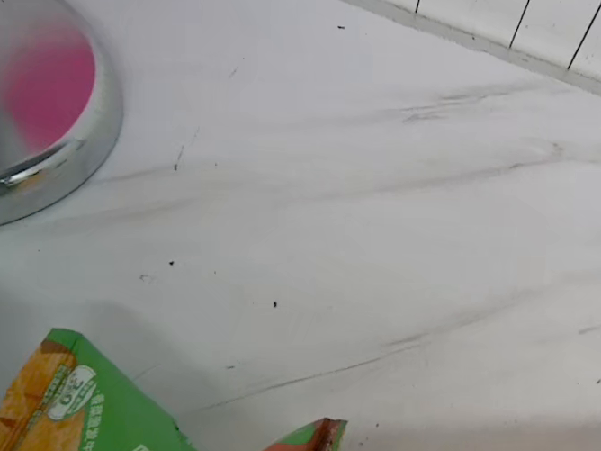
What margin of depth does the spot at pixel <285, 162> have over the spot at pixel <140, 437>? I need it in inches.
Roughly 5.5in

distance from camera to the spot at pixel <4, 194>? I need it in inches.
Roughly 13.4in

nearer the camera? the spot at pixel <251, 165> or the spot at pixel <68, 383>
The spot at pixel <68, 383>

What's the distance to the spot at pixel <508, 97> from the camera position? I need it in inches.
Roughly 16.7in

